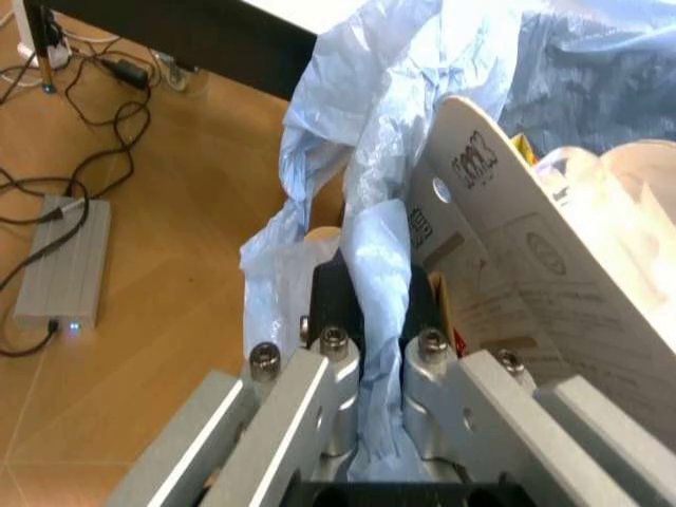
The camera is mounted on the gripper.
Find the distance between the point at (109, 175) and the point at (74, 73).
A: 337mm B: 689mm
A
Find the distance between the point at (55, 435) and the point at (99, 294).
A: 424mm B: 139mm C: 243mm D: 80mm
C
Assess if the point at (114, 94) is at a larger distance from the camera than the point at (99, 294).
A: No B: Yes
B
